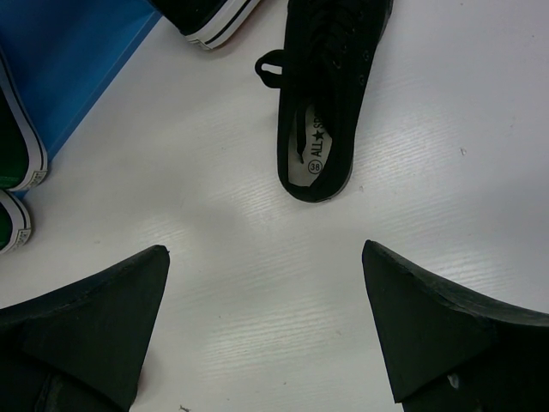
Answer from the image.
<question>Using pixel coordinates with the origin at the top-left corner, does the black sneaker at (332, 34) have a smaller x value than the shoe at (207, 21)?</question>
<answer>no</answer>
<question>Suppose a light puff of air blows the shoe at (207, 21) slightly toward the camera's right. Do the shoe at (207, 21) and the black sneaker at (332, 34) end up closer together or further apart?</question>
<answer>closer together</answer>
